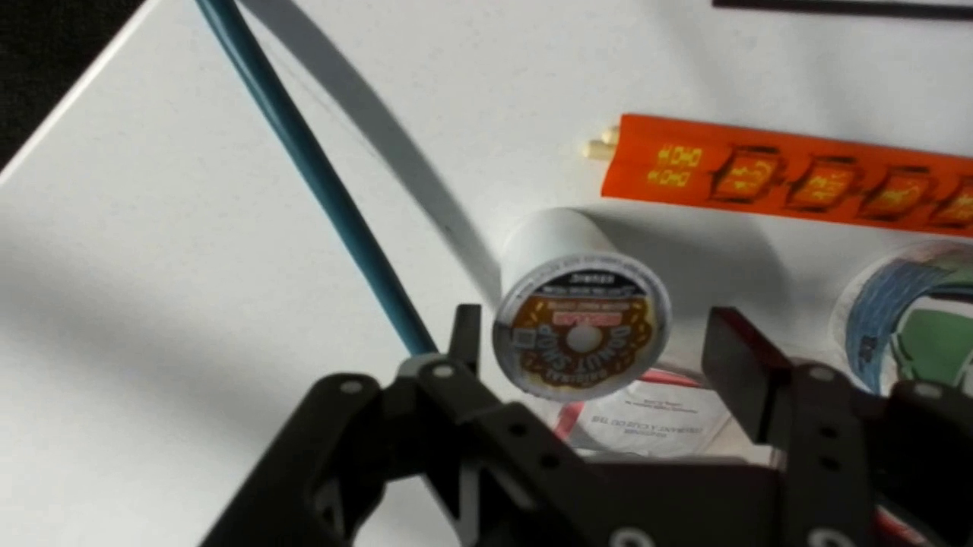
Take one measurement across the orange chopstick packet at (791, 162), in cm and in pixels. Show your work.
Real size ≈ 2.7 cm
Edges: (786, 216), (795, 134)
Size in the image = √((795 − 786)² + (216 − 134)²) = 82 px
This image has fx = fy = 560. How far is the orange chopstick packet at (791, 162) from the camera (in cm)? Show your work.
Depth = focal length × real size ÷ size in the image = 560 × 2.7 ÷ 82 = 18.4 cm
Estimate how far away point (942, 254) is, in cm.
19.0
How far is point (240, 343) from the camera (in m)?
0.202
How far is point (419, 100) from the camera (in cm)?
16.2
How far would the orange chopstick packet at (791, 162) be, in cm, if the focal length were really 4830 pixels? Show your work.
Depth = focal length × real size ÷ size in the image = 4830 × 2.7 ÷ 82 = 159.0 cm
